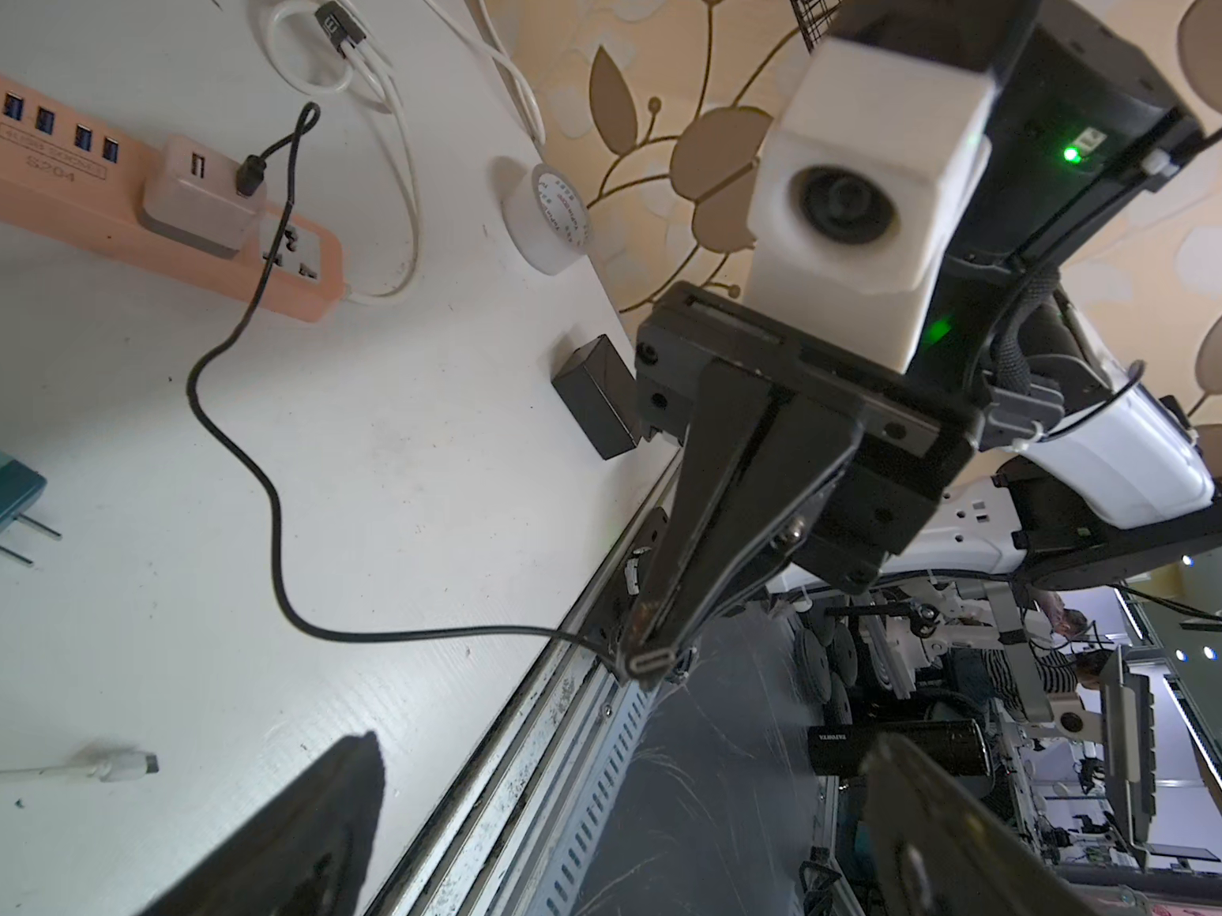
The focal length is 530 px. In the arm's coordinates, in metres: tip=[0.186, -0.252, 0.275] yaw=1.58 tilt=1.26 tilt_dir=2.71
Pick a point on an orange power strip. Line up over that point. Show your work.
Orange power strip: at (33, 157)
Where the gripper would land: (150, 800)
Error right in the image ≈ -0.142 m
Error up in the image ≈ 0.224 m
Image right, in the arm's axes = (cos(yaw), sin(yaw)) = (cos(1.58), sin(1.58)) = (-0.009, 1.000)
Image up, in the arm's axes = (-sin(yaw), cos(yaw)) = (-1.000, -0.009)
Move = error right × image right + error up × image up = -0.142 × (-0.009, 1.000) + 0.224 × (-1.000, -0.009) = (-0.223, -0.144) m
New position = tip + move = (0.186, -0.252) + (-0.223, -0.144) = (-0.037, -0.396) m
Length of the move = √((-0.223)² + (-0.144)²) = 0.265 m
Lined up to begin with (within 0.02 m)? 0.265 ≥ 0.02, so no
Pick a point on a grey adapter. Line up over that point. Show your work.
Grey adapter: at (200, 197)
Where the gripper would land: (150, 800)
Error right in the image ≈ -0.090 m (measured in the arm's xy plane; from this camera angle, the point appears right of the landing spot)
Error up in the image ≈ 0.220 m
Image right, in the arm's axes = (cos(yaw), sin(yaw)) = (cos(1.58), sin(1.58)) = (-0.009, 1.000)
Image up, in the arm's axes = (-sin(yaw), cos(yaw)) = (-1.000, -0.009)
Move = error right × image right + error up × image up = -0.090 × (-0.009, 1.000) + 0.220 × (-1.000, -0.009) = (-0.219, -0.092) m
New position = tip + move = (0.186, -0.252) + (-0.219, -0.092) = (-0.033, -0.344) m
Length of the move = √((-0.219)² + (-0.092)²) = 0.238 m
Lined up to begin with (within 0.02 m)? 0.238 ≥ 0.02, so no
